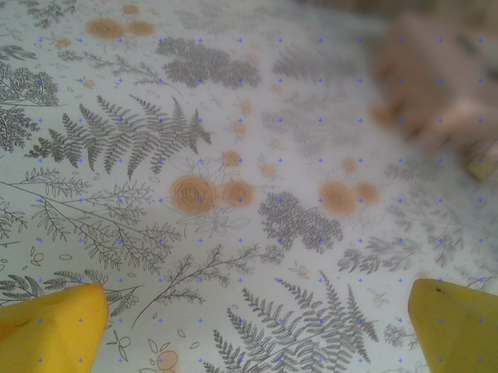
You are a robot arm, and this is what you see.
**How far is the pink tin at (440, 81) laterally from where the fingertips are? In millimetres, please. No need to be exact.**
218 mm to the right

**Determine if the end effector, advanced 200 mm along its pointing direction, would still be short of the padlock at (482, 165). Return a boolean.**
true

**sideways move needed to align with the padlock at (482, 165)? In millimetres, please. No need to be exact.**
297 mm to the right

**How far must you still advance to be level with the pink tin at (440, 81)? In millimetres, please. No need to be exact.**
about 303 mm

